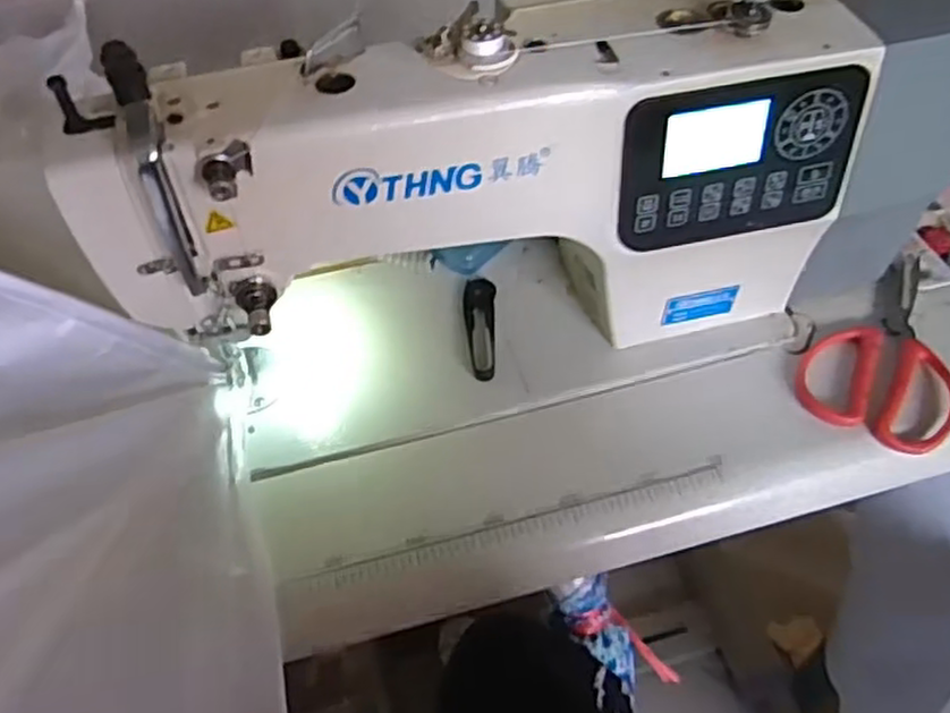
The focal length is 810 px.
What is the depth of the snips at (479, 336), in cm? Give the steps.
Edge pixels: (479, 276), (479, 382)
Actual size ≈ 8.1 cm
Size in the image = 382 - 276 = 106 px
Depth = focal length · actual size / size in the image = 810 · 8.1 / 106 = 61.9 cm
